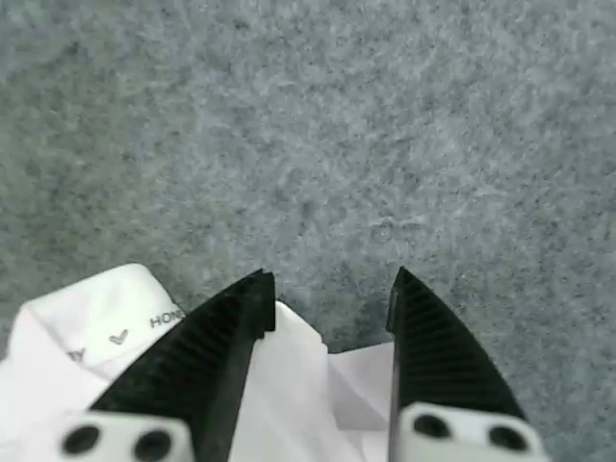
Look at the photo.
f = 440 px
how far is the spot at pixel column 259, row 272 from the spot at pixel column 480, row 64 in real life
Round it. Answer in a sentence.
Answer: I get 10 cm.
What's the range from the camera to the spot at pixel column 423, row 435? Round it. Answer in a sentence.
Answer: That's 7 cm.
Going by depth from the camera, is the spot at pixel column 259, row 272 the nearer one relative to the spot at pixel column 36, row 228?
Answer: Yes.
What depth would a depth sensor at the camera report for the spot at pixel column 492, row 284? Round it. Tell me briefly.
Answer: About 16 cm from the camera.
The spot at pixel column 423, row 435 from the spot at pixel column 393, row 84, distance? Round it. Tell me briefly.
Answer: Roughly 11 cm in a straight line.
Where along the depth axis is the spot at pixel column 480, row 64, counting from the camera? Round it. Tell me briefly.
Answer: Maybe 14 cm.
How far away from the viewer does the spot at pixel column 393, row 84 sit? Round it. Tell me briefly.
Answer: About 14 cm from the camera.
In this picture, how far from the camera is the spot at pixel column 151, row 225? Round it. Tell me briefly.
Answer: Somewhere near 15 cm.
